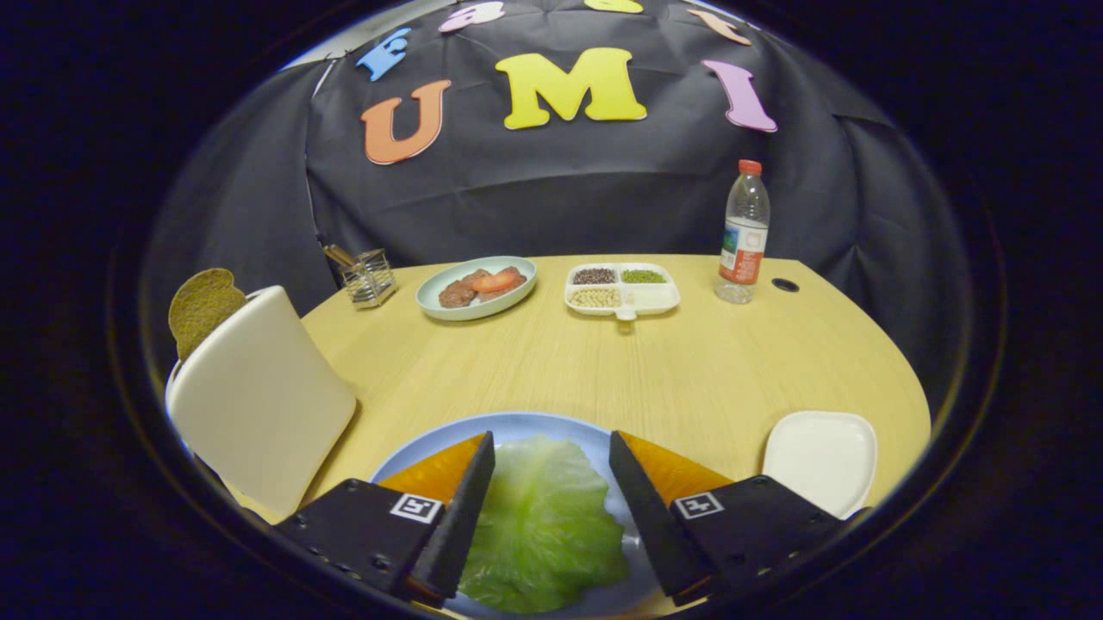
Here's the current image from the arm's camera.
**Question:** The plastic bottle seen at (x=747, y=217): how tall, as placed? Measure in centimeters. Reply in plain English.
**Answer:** I'd say 23.2 centimeters.

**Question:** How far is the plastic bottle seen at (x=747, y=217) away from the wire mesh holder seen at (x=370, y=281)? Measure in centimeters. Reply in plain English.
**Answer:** They're about 62.7 centimeters apart.

